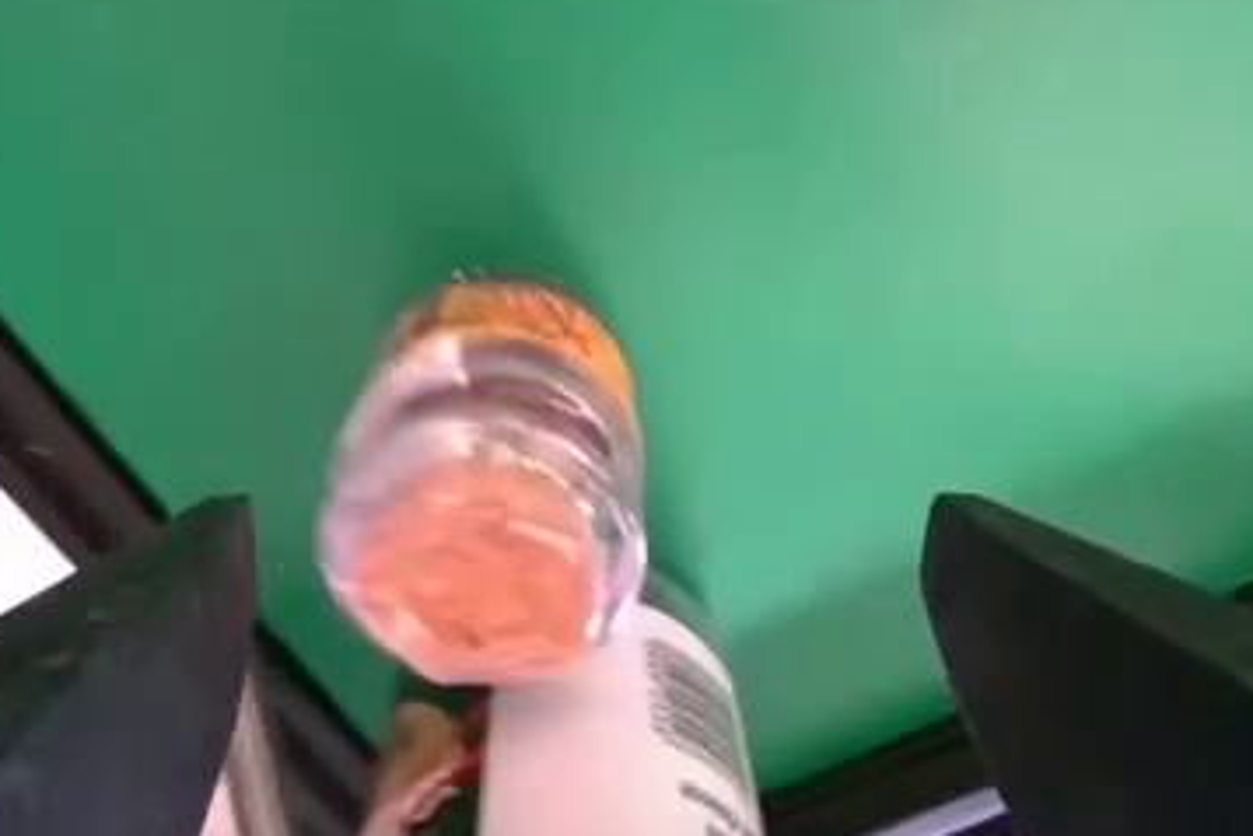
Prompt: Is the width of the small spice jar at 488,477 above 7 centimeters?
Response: no

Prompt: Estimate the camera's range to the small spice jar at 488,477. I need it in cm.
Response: 13.4 centimeters

